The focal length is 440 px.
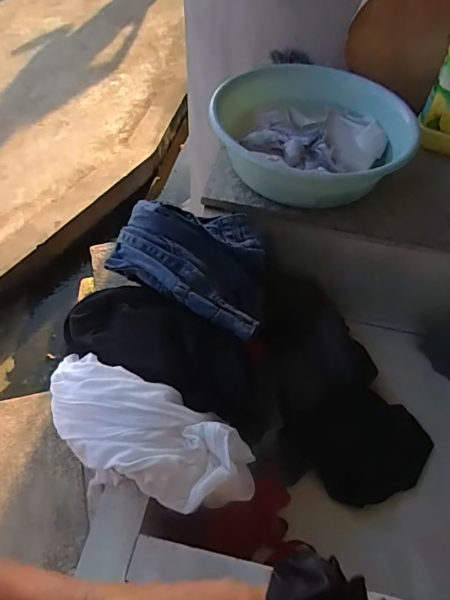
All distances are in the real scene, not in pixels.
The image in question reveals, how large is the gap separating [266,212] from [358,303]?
0.808 feet

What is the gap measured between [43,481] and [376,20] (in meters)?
1.230

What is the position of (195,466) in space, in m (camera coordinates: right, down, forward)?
(-0.027, 0.154, 0.406)

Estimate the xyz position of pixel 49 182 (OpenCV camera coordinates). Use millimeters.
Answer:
(-753, -503, 1878)

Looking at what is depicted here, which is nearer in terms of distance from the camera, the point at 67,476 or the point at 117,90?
the point at 67,476

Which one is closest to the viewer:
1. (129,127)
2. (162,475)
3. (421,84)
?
(162,475)

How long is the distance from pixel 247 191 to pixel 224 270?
182 millimetres

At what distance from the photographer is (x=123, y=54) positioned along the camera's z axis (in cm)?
254.2

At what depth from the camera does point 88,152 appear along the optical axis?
2120mm

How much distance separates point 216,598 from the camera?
23.9 cm

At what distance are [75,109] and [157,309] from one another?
6.844 ft

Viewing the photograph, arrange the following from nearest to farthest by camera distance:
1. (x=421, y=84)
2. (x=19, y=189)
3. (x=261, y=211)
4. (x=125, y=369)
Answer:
(x=125, y=369) → (x=261, y=211) → (x=421, y=84) → (x=19, y=189)

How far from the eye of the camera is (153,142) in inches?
82.17

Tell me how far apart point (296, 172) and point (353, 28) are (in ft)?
1.024

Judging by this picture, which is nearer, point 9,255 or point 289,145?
point 289,145

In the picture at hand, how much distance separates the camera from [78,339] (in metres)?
0.468

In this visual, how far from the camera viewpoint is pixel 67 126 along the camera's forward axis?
214.9cm

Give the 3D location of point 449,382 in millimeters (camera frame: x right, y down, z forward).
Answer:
(368, 135, 719)

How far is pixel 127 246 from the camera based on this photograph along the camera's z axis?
1.628 ft

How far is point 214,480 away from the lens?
401mm

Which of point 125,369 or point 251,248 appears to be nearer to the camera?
point 125,369

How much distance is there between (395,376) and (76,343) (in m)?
0.545

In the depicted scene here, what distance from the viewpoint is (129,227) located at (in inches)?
20.15
